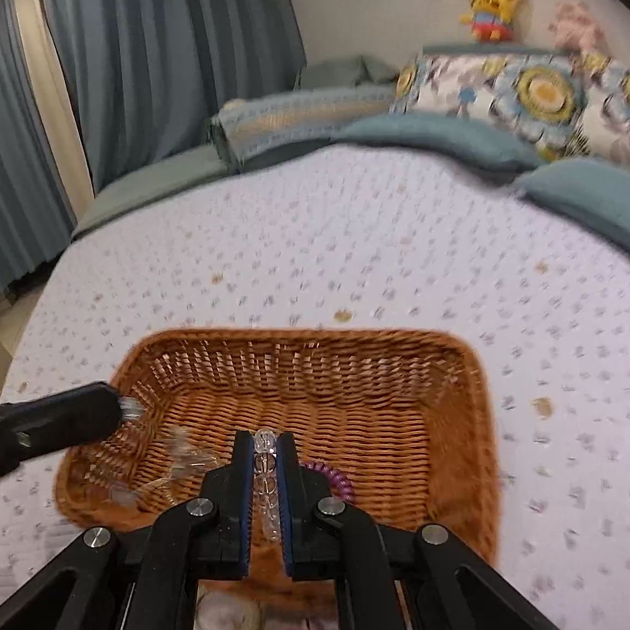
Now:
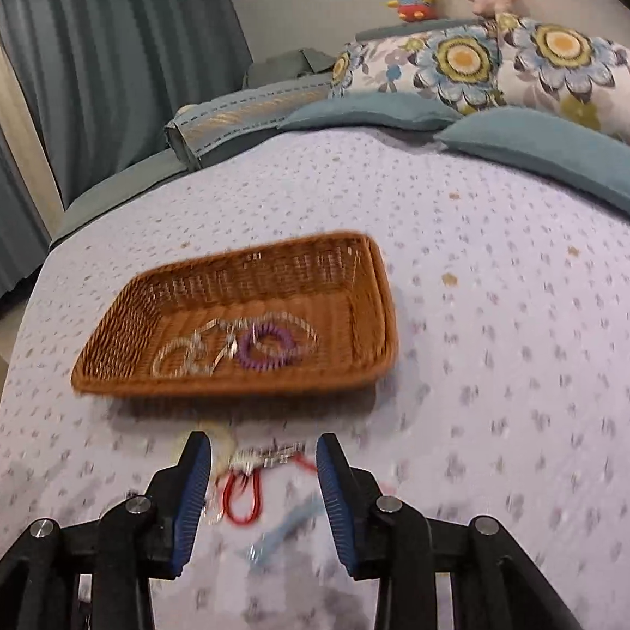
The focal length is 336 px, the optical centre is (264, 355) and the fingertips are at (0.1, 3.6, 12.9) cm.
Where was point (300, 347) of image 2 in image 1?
[358, 494]
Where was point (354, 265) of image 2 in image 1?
[444, 380]
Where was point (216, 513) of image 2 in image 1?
out of view
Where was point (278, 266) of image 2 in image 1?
[341, 363]
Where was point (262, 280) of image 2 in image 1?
[316, 377]
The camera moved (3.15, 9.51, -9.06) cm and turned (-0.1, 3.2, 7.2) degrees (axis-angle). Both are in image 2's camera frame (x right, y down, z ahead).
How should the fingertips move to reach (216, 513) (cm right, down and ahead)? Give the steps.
Same point in image 1: out of view, so can't triangulate
Depth by eye ≈ 22.0 cm
Right of the camera ≈ -3.5 cm
Down from the camera ≈ 11.3 cm
From the fingertips = (right, down, depth) - fingertips = (-3.5, 11.3, 22.0) - (0.1, 3.6, 12.9) = (-3.6, 7.7, 9.1) cm
Would the fingertips close on that exact spot? no
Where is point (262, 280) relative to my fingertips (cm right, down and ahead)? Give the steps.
Same point in image 1: (316, 377)
Lens distortion: small
Corrected for the turn = (316, 377) rotated by (0.1, -3.2, -7.2) degrees = (299, 371)
Shift in y = 371 - 280 = 91 px
Pixels from centre = 371 - 355 = 16 px
Depth = (focal length · move down - pixels from centre · move ahead) / shift = (336 · 9.51 - 16 · (-9.06)) / 91 = (3195.36 - (-144.96)) / 91 = 3340.32 / 91 = 36.7 cm
Right of the camera ≈ -0.3 cm
Down from the camera ≈ -8.4 cm
From the fingertips = (right, down, depth) - fingertips = (-0.3, -8.4, 36.7) - (0.1, 3.6, 12.9) = (-0.4, -12.0, 23.8) cm
Would the fingertips close on that exact spot? no
